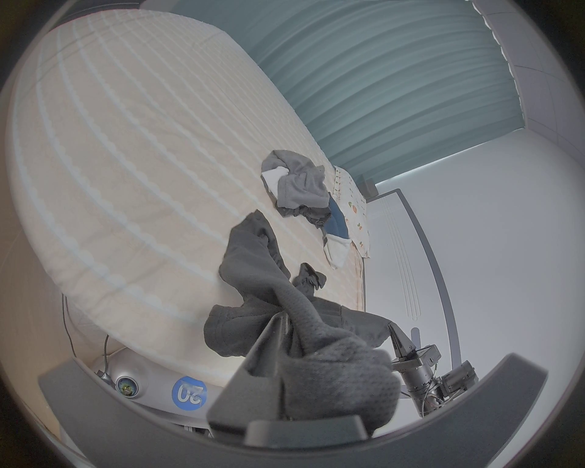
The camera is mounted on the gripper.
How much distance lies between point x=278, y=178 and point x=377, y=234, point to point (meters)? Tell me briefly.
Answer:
approx 0.915 meters
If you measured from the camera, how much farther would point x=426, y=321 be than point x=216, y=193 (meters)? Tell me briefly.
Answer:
Roughly 0.197 meters.
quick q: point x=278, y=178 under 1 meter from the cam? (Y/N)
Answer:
Y
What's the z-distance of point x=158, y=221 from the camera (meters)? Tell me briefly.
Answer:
Roughly 0.204 meters from the viewpoint.
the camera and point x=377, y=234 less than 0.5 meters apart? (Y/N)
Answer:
N
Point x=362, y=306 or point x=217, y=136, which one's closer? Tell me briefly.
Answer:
It looks like point x=217, y=136 is nearer.
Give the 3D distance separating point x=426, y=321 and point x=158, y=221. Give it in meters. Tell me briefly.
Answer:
My estimate is 0.959 meters.
